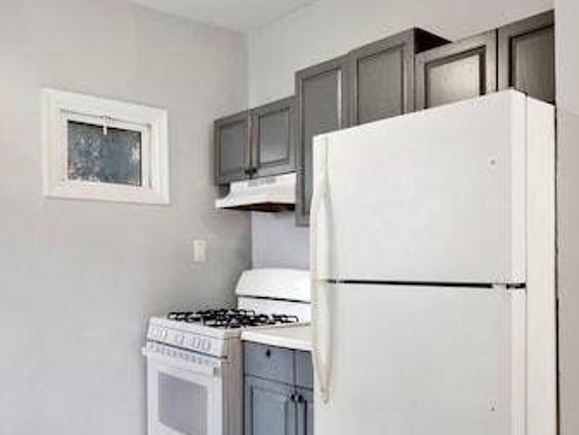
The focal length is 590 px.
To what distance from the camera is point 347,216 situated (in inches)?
76.5

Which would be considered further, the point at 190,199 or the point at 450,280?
the point at 190,199

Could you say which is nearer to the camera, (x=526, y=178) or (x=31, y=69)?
(x=526, y=178)

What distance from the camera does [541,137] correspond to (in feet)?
5.23

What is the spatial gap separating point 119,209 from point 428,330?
2.19m

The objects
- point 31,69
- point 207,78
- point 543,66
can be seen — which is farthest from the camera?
point 207,78

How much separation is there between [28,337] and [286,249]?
143 cm

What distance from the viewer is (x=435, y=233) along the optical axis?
1655mm

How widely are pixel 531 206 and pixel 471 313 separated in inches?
13.1

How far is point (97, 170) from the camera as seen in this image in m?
3.36

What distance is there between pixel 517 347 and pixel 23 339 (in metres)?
2.48

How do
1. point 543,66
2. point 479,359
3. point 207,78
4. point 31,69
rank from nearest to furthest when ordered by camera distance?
point 479,359 < point 543,66 < point 31,69 < point 207,78

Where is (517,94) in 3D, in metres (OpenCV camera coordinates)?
(0.60, -0.32, 1.52)

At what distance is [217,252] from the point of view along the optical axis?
3698mm

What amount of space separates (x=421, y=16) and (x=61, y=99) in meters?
1.87

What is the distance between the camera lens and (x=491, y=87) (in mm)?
2097

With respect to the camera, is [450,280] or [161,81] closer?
[450,280]

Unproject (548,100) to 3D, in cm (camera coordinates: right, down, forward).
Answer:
(86, -39, 191)

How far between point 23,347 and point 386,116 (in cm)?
210

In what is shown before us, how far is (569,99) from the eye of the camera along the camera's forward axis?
161cm

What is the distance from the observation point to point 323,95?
2840mm

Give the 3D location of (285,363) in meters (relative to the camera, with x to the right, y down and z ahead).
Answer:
(-0.02, 0.63, 2.50)

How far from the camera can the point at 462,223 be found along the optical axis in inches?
62.5
